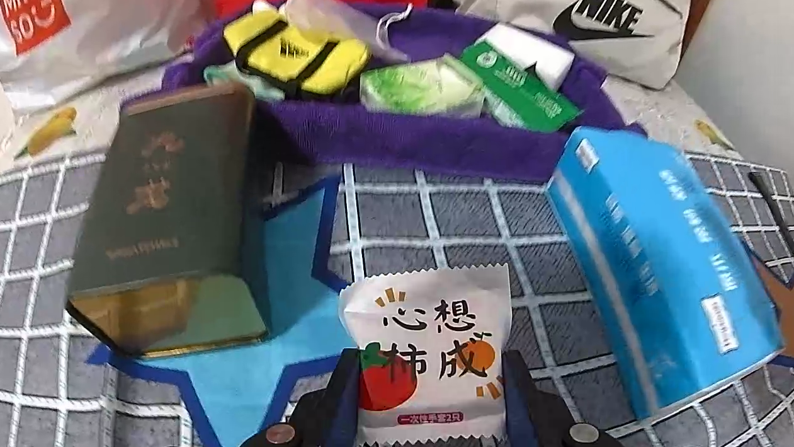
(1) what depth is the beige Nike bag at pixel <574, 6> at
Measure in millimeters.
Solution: The camera is 329 mm from the beige Nike bag at pixel <574, 6>.
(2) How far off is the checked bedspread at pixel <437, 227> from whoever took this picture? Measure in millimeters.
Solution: The camera is 213 mm from the checked bedspread at pixel <437, 227>.
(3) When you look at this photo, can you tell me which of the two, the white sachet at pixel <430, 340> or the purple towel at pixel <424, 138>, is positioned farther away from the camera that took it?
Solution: It's the purple towel.
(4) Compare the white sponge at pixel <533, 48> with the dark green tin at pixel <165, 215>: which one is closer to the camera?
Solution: Closer: the dark green tin
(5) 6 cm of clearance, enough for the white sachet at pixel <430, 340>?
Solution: yes
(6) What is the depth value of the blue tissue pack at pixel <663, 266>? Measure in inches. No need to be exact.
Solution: Around 6 in.
